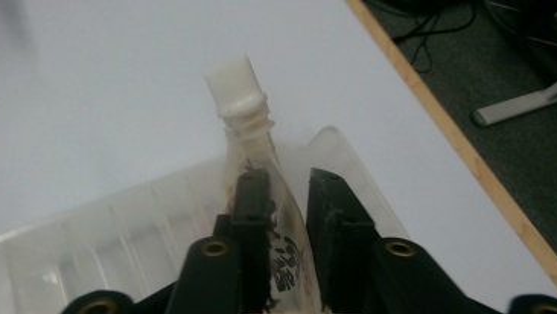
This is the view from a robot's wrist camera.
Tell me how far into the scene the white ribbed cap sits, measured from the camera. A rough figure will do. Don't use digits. Four inches
